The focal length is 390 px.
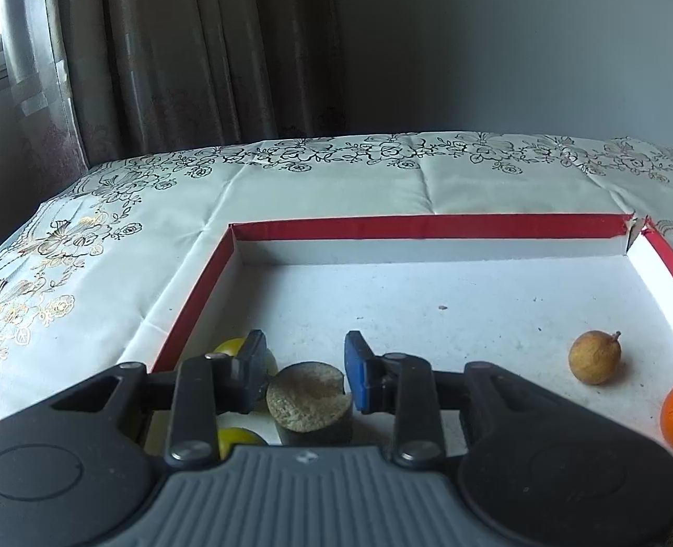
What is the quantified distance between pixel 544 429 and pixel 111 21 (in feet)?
2.334

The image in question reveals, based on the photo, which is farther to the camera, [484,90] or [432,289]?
[484,90]

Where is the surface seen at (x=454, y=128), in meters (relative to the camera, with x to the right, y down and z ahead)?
(0.345, -0.406, 1.026)

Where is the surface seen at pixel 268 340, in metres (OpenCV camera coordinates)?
(-0.038, 0.038, 0.217)

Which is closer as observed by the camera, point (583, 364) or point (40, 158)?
point (583, 364)

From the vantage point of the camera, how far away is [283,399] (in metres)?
0.147

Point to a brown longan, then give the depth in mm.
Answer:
[595,356], 162 mm

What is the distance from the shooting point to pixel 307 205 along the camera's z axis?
34.1 centimetres

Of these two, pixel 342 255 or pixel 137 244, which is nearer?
pixel 342 255

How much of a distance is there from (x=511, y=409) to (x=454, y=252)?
18.9 cm

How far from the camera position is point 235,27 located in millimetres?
680

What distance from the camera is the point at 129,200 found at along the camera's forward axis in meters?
0.385

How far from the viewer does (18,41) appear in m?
0.399

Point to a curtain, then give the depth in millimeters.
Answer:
(171,29), 559 millimeters

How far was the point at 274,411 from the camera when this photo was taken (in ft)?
0.470

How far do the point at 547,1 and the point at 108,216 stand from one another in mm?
1041

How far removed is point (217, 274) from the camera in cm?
23.4

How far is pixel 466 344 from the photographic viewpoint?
0.204 meters

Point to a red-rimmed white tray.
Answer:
[422, 223]

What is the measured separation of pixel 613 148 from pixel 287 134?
84.4 centimetres
